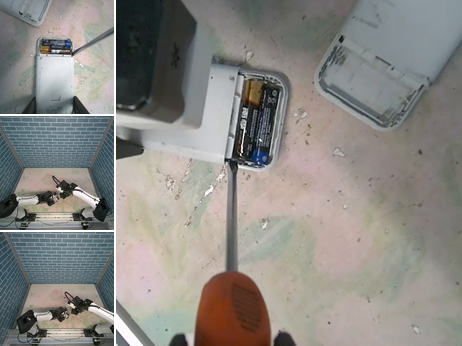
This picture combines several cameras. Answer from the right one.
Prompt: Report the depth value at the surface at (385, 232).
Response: ~0.22 metres

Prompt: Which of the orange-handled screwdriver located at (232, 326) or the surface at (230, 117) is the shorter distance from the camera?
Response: the orange-handled screwdriver located at (232, 326)

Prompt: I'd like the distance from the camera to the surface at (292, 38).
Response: ~0.20 metres

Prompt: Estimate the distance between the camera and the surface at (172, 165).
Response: ~0.22 metres

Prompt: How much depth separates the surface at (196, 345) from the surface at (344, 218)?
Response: ~0.14 metres

